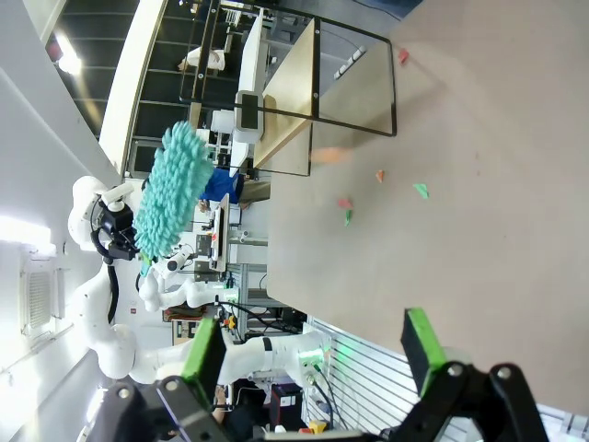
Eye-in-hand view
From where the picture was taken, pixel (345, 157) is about 0.714 m away.
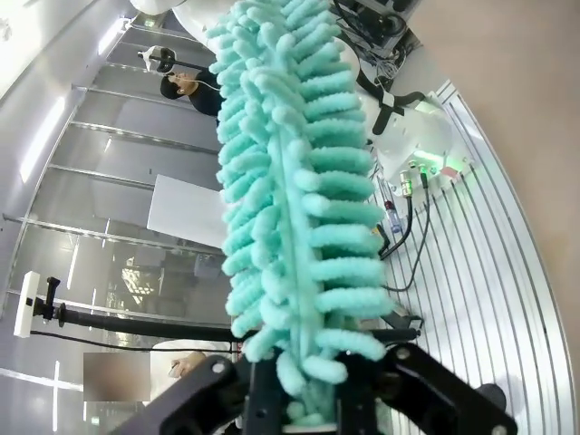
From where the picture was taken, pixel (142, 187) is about 2.793 m away.
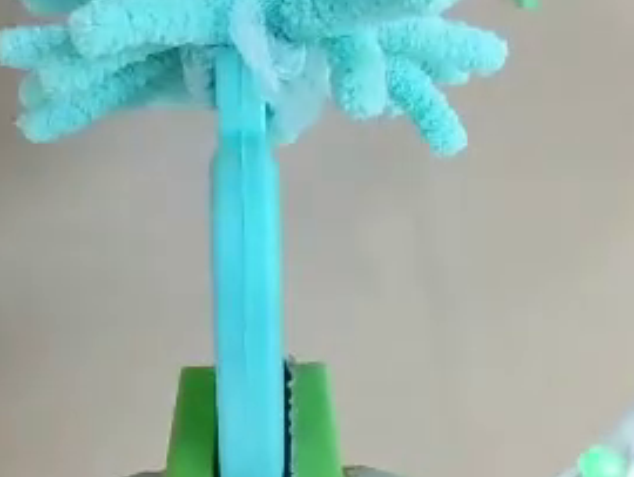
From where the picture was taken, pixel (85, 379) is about 0.339 m away.
